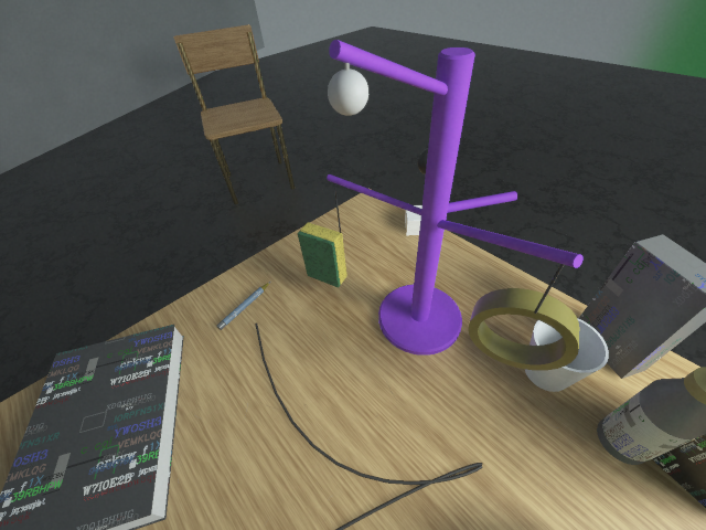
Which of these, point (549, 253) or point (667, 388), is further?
point (667, 388)

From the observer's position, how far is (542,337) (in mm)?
440

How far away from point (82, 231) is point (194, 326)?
2.087 metres

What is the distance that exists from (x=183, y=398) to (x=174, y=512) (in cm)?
13.3

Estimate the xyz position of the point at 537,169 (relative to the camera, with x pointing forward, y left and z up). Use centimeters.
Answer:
(219.6, -123.0, 63.5)

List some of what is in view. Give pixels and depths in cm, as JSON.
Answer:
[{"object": "ball", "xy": [348, 92], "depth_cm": 18.9}, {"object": "pen", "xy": [242, 307], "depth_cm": 54.5}]

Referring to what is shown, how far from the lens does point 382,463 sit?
0.384 metres

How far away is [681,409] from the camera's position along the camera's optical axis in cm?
29.2

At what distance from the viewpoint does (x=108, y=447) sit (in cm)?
38.3

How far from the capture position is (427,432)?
1.325ft

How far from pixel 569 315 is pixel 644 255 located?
0.161 metres

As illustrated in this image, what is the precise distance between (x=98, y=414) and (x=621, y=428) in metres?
0.606

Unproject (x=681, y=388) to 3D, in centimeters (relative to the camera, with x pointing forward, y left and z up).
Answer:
(29.4, -29.2, -11.0)

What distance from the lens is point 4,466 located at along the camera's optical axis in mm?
407

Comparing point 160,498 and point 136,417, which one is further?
point 136,417

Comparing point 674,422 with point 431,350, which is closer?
point 674,422

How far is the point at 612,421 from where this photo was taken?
0.365 m

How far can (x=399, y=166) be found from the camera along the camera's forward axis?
2.336 metres
